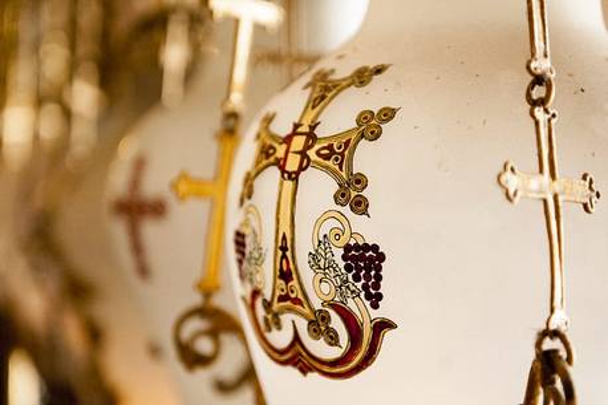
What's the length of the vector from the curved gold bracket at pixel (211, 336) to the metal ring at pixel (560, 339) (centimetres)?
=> 39.4
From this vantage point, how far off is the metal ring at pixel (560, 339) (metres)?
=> 0.710
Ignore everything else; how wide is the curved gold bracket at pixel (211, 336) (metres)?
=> 0.052
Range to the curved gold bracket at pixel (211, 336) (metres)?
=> 1.047
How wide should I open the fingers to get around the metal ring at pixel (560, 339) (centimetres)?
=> 2.0
